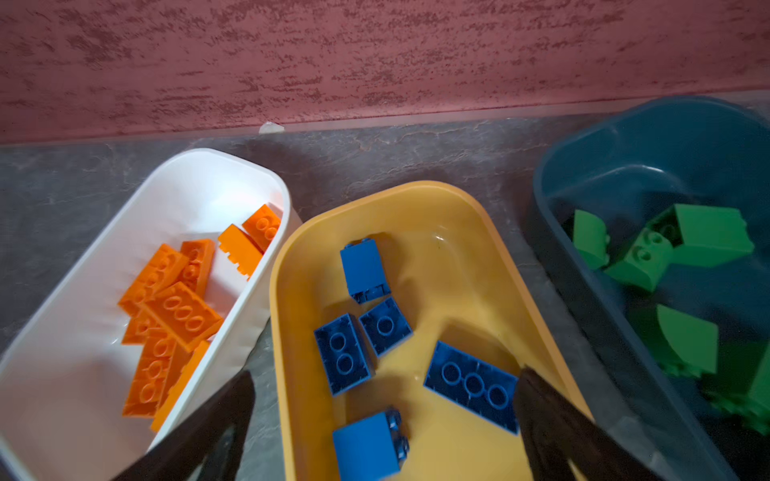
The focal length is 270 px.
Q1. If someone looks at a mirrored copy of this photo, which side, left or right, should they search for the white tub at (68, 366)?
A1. right

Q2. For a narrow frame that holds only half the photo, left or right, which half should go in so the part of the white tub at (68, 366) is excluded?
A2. right

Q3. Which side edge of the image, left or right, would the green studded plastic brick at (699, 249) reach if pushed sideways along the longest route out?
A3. left

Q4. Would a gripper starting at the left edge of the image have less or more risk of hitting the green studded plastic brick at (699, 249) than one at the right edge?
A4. less

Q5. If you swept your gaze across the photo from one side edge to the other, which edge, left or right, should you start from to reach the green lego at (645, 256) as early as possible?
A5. right

